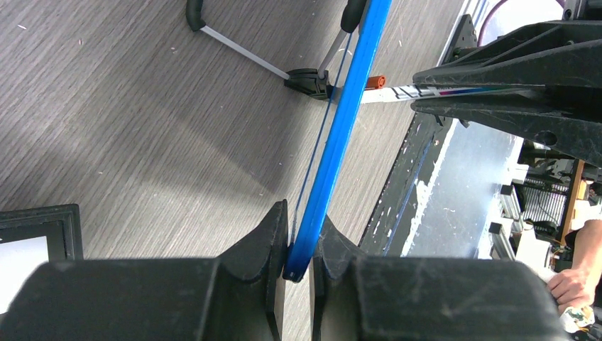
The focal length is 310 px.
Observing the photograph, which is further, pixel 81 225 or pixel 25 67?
pixel 81 225

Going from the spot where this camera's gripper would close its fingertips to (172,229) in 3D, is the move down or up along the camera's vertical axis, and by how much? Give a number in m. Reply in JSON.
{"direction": "down", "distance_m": 0.025}

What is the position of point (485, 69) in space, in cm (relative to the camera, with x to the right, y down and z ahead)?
(10.3, -5.7, 16.9)

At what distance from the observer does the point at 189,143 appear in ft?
0.75

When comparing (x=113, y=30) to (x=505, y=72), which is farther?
(x=113, y=30)

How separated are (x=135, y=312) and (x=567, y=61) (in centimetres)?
19.1

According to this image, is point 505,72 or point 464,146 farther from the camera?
point 464,146

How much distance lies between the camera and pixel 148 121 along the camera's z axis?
0.679 ft

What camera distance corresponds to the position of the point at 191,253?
240mm

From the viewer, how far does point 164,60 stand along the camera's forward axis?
209 mm

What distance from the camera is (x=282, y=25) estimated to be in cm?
27.2

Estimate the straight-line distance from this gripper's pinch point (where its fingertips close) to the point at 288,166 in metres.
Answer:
0.15

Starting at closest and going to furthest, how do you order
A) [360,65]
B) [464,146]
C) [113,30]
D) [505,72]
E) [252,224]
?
[360,65], [505,72], [113,30], [252,224], [464,146]

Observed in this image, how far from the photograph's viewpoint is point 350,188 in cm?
37.1

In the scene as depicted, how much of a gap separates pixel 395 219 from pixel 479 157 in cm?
35.1

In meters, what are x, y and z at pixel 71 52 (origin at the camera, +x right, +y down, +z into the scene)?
(-0.132, -0.069, 0.175)

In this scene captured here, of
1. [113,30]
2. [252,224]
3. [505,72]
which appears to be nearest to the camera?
[505,72]

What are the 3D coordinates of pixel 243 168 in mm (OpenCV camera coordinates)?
(-49, -3, 264)

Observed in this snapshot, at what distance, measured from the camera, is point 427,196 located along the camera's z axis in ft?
1.69

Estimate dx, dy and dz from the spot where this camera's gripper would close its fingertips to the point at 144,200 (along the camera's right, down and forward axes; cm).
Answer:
(-10.6, 0.2, 6.2)

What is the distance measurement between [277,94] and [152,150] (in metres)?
0.12

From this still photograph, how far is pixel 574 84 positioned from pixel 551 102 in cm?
2.6

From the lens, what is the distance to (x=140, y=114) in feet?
0.67

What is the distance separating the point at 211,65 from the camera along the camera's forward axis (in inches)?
9.17

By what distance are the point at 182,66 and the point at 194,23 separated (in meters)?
0.03

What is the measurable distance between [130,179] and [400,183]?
0.36 metres

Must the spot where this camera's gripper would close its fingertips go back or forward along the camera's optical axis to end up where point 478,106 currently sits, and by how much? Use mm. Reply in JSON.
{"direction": "forward", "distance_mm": 30}
